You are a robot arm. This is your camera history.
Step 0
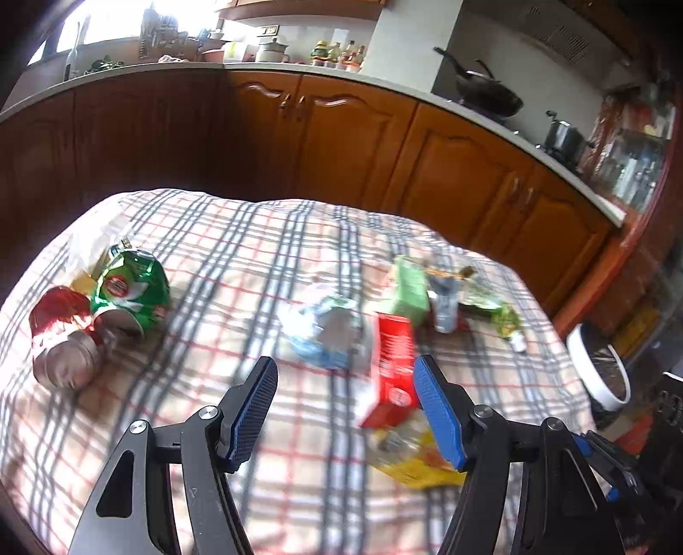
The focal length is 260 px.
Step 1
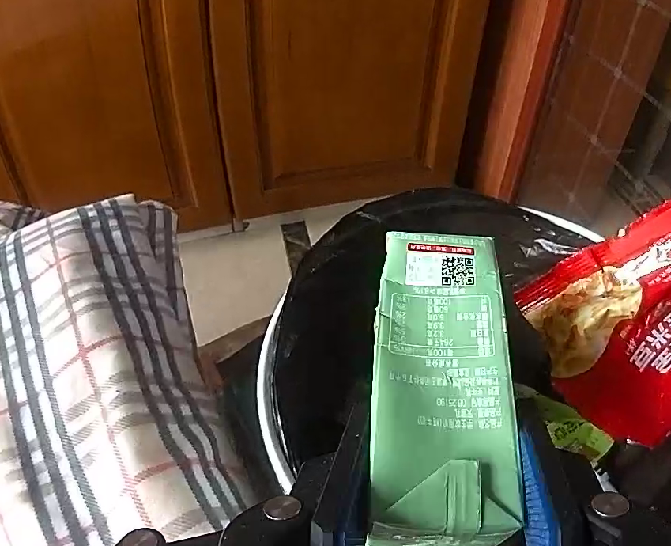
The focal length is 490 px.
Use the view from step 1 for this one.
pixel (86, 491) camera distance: 17 cm
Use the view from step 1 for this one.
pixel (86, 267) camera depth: 27 cm
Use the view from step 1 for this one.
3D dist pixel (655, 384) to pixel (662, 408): 1 cm
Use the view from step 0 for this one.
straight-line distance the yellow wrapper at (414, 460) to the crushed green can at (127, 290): 29 cm
